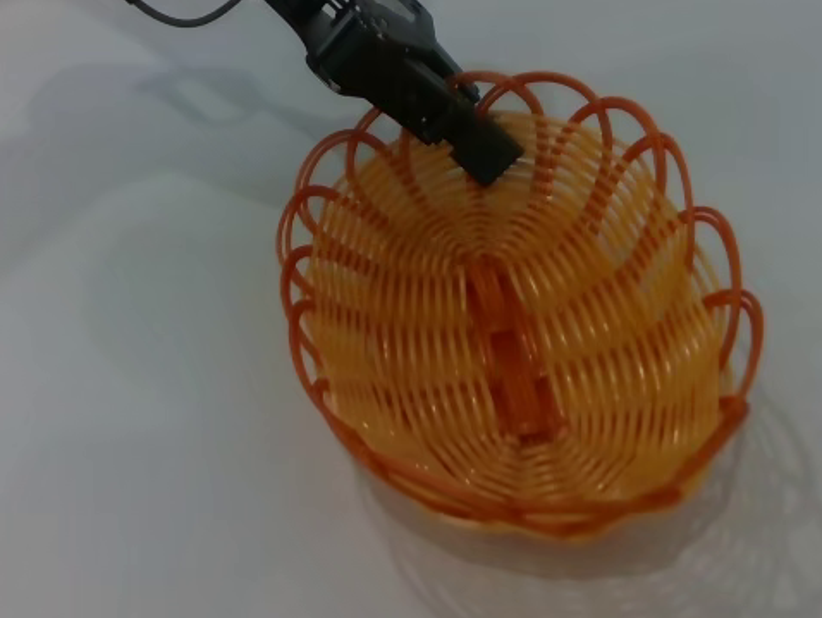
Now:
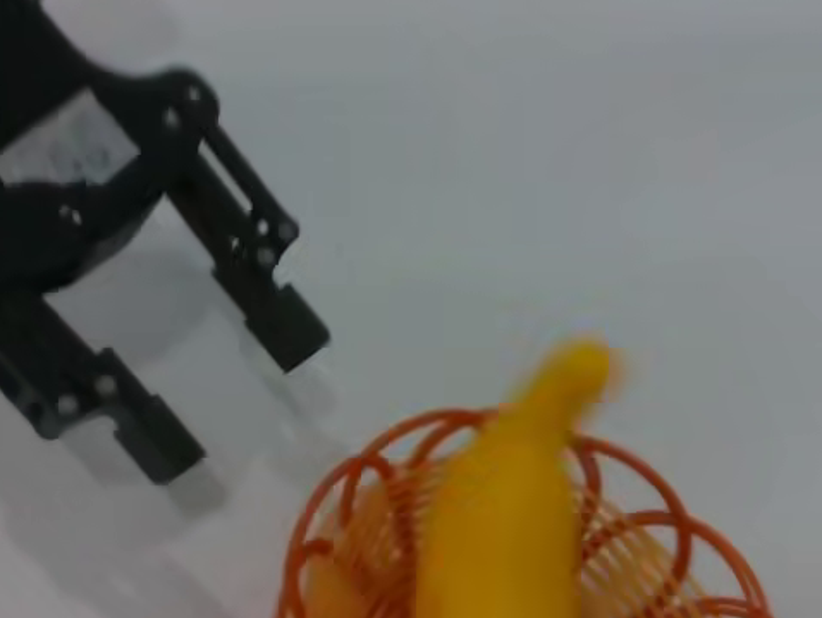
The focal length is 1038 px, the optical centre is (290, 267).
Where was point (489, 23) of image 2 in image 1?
out of view
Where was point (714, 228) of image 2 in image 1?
[636, 14]
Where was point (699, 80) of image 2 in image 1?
out of view
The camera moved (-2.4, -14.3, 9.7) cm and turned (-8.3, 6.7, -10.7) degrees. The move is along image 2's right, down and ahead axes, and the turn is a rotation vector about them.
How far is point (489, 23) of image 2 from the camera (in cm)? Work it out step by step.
Same point in image 1: out of view, so can't triangulate
Depth ≈ 42.4 cm
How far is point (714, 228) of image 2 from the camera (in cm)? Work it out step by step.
Same point in image 1: (636, 14)
Lens distortion: small
With the camera's turn undone = (636, 14) rotated by (8.3, -6.7, 10.7) degrees = (572, -80)
Parallax in y = -80 - 228 = -308 px
Pixels from centre = -80 - 267 = -347 px
Depth = (focal length · move down - pixels from centre · move ahead) / parallax = (1038 · (-14.3) - (-347) · 9.7) / (-308) = (-14843.4 - (-3365.9)) / (-308) = -11477.5 / (-308) = 37.3 cm
